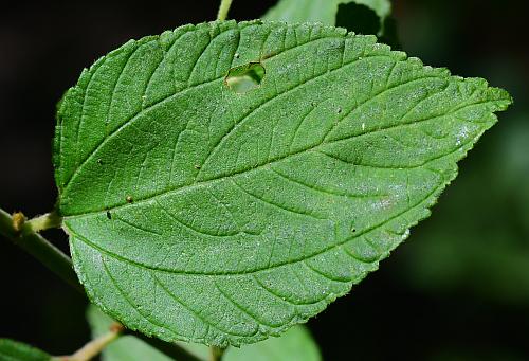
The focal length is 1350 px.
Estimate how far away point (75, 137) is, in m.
0.19
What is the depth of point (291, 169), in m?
0.18
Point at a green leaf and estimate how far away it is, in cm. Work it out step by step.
Location: (251, 174)
Endpoints: (64, 224), (508, 97)
Size in the image = sqrt((508 - 64)**2 + (224 - 97)**2) = 462 px
Actual size ~ 6.3 cm
Distance = focal length * actual size / size in the image = 1350 * 6.3 / 462 = 18.4 cm
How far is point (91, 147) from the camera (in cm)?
19.1
